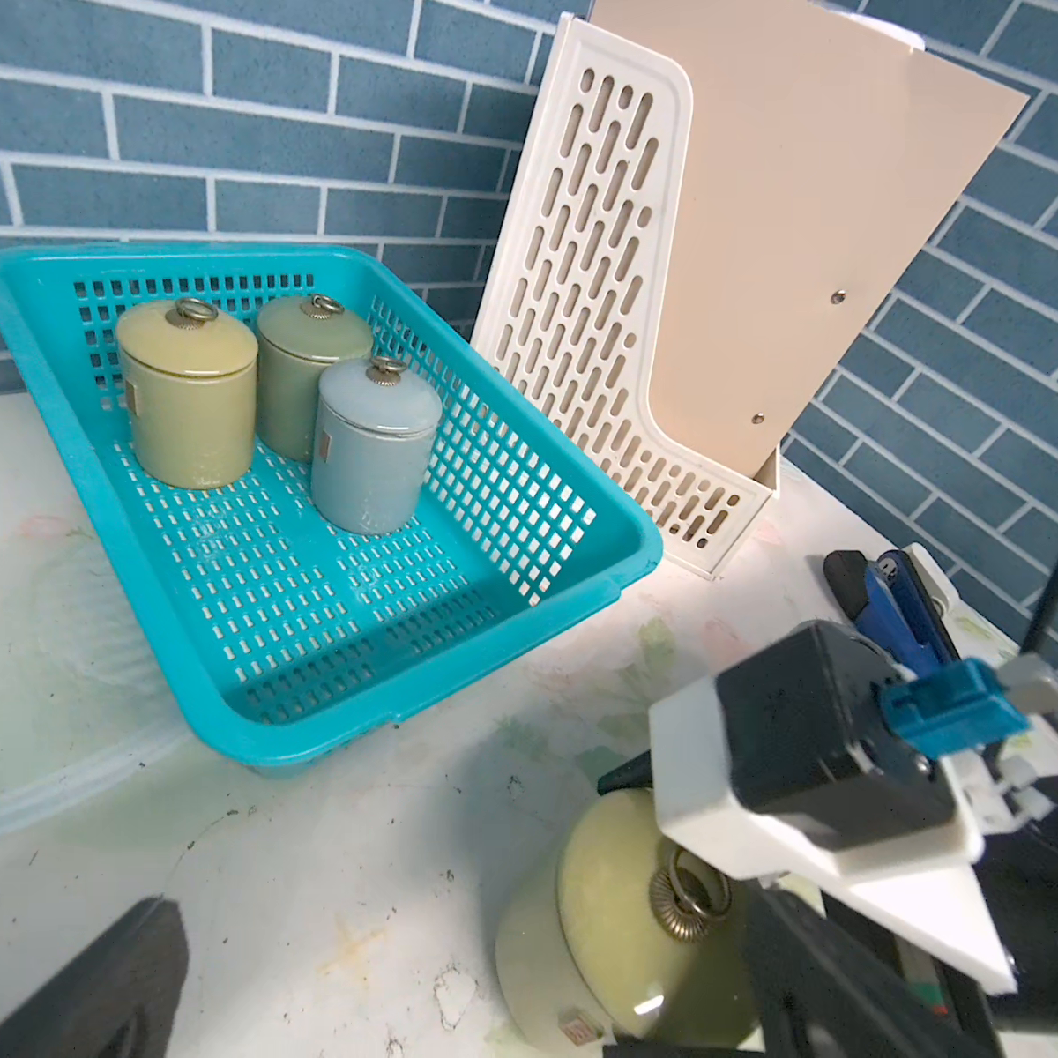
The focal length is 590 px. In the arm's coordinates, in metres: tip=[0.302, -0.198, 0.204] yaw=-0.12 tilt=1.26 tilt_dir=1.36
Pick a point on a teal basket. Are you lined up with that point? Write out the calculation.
Teal basket: at (404, 678)
Spot straight below the gripper: below the picture
Error right in the picture ≈ 0.003 m
Error up in the picture ≈ 0.103 m
Picture right, in the arm's axes = (cos(yaw), sin(yaw)) = (cos(-0.12), sin(-0.12)) = (0.993, -0.120)
Picture up, in the arm's axes = (-sin(yaw), cos(yaw)) = (0.120, 0.993)
Move = error right × picture right + error up × picture up = 0.003 × (0.993, -0.120) + 0.103 × (0.120, 0.993) = (0.015, 0.102) m
New position = tip + move = (0.302, -0.198) + (0.015, 0.102) = (0.317, -0.096) m
Distance to move = √(0.015² + 0.102²) = 0.103 m
Lined up (within 0.02 m)? 0.103 ≥ 0.02, so no
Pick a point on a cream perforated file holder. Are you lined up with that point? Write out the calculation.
Cream perforated file holder: at (588, 301)
Spot straight below the gripper: below the picture
Error right in the picture ≈ 0.103 m
Error up in the picture ≈ 0.378 m
Picture right, in the arm's axes = (cos(yaw), sin(yaw)) = (cos(-0.12), sin(-0.12)) = (0.993, -0.120)
Picture up, in the arm's axes = (-sin(yaw), cos(yaw)) = (0.120, 0.993)
Move = error right × picture right + error up × picture up = 0.103 × (0.993, -0.120) + 0.378 × (0.120, 0.993) = (0.148, 0.363) m
New position = tip + move = (0.302, -0.198) + (0.148, 0.363) = (0.450, 0.165) m
Distance to move = √(0.148² + 0.363²) = 0.392 m
Lined up (within 0.02 m)? 0.392 ≥ 0.02, so no
